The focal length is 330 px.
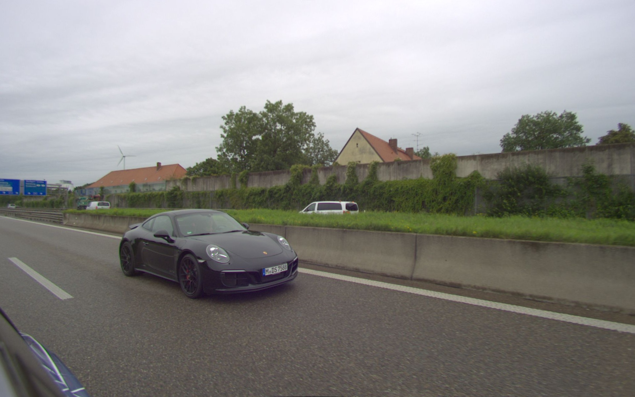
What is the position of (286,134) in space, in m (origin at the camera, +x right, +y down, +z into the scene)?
(-3.91, -9.18, 49.32)

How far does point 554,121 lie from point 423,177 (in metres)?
45.5

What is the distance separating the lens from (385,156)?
4553cm

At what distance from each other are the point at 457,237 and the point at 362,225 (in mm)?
2116

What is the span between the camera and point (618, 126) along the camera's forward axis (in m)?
63.3

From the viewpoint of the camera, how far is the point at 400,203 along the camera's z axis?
107ft

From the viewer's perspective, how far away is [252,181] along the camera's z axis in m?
46.5

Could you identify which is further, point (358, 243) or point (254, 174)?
point (254, 174)

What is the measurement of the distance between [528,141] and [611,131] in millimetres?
14968

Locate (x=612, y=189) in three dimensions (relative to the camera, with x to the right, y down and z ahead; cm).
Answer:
(2118, -57, 2332)

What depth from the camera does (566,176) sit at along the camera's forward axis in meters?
24.9

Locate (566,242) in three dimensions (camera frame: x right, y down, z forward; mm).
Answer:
(3610, 615, 4694)

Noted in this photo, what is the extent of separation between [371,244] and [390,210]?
2.96 m

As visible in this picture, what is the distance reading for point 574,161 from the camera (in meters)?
25.2

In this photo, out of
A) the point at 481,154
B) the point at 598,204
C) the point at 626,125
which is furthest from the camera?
the point at 626,125

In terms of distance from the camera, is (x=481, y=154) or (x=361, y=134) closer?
(x=481, y=154)

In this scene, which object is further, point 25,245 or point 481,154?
point 481,154

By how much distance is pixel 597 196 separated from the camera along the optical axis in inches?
939

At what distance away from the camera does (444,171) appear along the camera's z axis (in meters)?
30.0

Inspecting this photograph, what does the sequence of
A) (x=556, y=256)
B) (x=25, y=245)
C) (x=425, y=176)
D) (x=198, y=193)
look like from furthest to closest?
(x=198, y=193) > (x=425, y=176) > (x=25, y=245) > (x=556, y=256)

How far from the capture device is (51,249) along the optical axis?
1067 centimetres

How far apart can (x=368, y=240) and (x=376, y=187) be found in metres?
27.6

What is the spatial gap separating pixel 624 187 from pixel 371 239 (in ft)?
86.0
